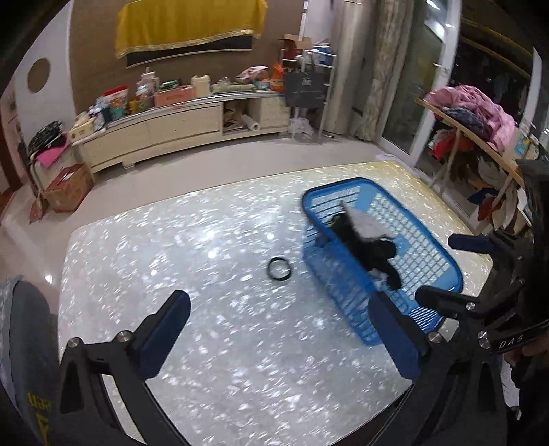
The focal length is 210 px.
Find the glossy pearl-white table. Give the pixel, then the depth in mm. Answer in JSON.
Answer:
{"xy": [206, 247], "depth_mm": 389}

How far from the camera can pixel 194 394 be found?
212 millimetres

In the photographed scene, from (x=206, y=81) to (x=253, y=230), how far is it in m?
1.333

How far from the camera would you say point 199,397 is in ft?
0.689

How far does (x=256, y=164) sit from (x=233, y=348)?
1296mm

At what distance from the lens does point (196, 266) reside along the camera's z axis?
358 millimetres

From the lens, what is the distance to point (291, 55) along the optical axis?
4.359 ft

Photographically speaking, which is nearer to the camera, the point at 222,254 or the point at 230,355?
the point at 230,355

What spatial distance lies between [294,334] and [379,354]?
150 millimetres

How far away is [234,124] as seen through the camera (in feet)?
5.220

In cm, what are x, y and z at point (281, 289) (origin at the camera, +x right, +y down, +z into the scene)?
(0.7, 10.1, 34.7)

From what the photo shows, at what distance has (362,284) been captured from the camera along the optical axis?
0.733ft

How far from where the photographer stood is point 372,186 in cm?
35.5

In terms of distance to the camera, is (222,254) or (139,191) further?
(139,191)

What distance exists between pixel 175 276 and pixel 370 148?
2155mm

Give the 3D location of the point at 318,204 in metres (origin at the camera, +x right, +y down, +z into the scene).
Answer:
(0.066, -0.040, 0.332)

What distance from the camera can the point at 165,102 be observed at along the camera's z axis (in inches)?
41.94

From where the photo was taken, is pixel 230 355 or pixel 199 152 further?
pixel 199 152
